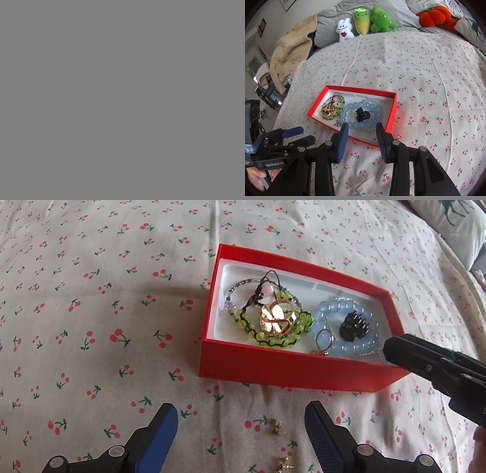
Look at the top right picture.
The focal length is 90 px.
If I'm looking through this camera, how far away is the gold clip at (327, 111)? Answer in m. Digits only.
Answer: 0.193
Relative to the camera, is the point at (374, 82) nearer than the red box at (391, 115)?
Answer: No
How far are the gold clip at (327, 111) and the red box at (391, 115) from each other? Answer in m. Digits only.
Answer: 0.134
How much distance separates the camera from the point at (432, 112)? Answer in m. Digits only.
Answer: 0.151
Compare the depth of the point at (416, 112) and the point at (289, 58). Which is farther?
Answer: point at (289, 58)
